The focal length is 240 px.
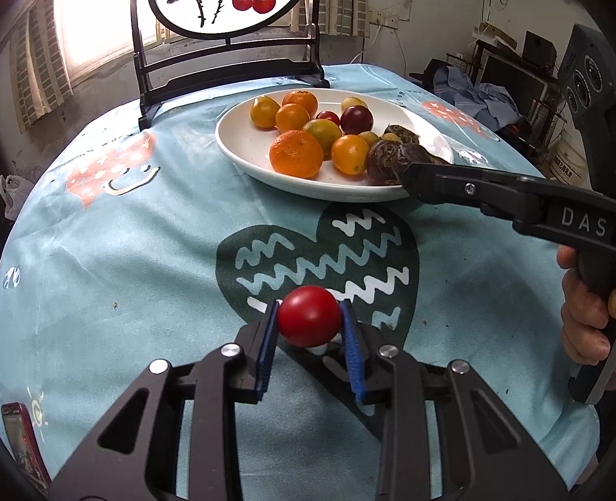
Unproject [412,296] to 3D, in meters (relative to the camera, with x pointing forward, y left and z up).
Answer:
(0.148, -0.069, -0.031)

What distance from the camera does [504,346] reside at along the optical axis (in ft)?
0.389

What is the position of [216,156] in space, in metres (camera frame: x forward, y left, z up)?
(0.233, 0.098, 0.100)

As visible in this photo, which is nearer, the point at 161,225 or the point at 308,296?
the point at 308,296

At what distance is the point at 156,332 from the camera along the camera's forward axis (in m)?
0.124

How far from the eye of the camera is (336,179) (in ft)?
0.673

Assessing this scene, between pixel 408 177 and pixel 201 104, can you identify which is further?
pixel 201 104

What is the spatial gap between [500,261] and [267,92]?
443 millimetres

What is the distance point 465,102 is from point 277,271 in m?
1.135

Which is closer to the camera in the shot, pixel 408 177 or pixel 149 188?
pixel 408 177

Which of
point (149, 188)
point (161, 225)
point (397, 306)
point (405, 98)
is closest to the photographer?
point (397, 306)

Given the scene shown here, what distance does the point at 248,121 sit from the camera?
256mm

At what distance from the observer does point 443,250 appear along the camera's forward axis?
17.0 cm

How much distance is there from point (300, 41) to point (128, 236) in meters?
0.459

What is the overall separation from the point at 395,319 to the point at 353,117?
0.217 metres

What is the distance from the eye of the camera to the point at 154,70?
0.279 meters

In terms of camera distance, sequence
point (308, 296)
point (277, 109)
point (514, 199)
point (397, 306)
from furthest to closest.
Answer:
point (277, 109), point (397, 306), point (308, 296), point (514, 199)

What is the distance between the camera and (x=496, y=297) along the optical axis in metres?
0.143

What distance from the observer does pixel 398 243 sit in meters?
0.173

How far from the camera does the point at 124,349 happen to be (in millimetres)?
113

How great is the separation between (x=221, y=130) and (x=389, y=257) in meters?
0.198

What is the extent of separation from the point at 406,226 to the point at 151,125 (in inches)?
16.56

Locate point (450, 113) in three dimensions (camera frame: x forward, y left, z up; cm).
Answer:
(34.8, -27.4, 25.9)
